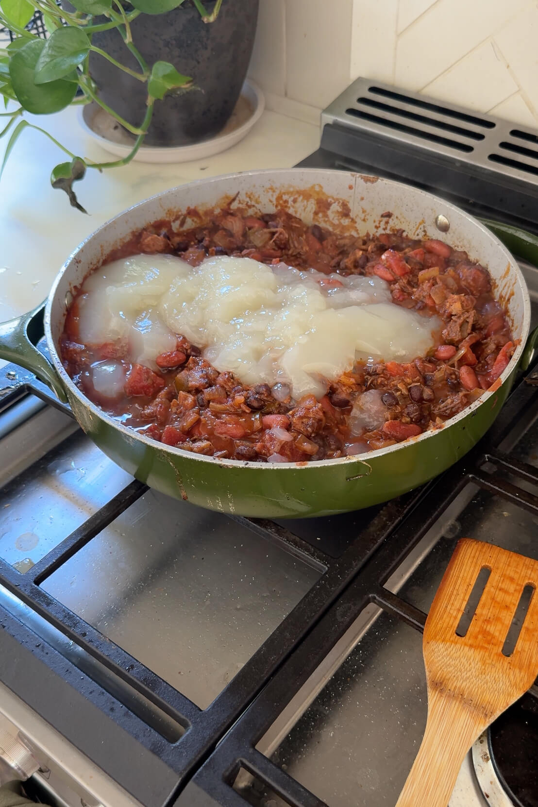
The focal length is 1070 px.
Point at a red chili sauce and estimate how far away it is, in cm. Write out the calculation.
Location: (310, 420)
Edges: (74, 378), (507, 323)
Size in the image = sqrt((507 - 74)^2 + (378 - 323)^2) = 436 px
Actual size ≈ 31.0 cm
Depth = focal length * actual size / size in the image = 1070 * 31.0 / 436 = 76.1 cm
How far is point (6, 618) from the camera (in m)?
0.669
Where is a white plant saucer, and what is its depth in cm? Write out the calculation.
Location: (175, 153)
Edges: (94, 139), (259, 118)
Size in the image = sqrt((259 - 94)^2 + (139 - 118)^2) = 166 px
Actual size ≈ 16.1 cm
Depth = focal length * actual size / size in the image = 1070 * 16.1 / 166 = 103.8 cm
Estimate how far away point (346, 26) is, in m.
0.939
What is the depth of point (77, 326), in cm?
78.5
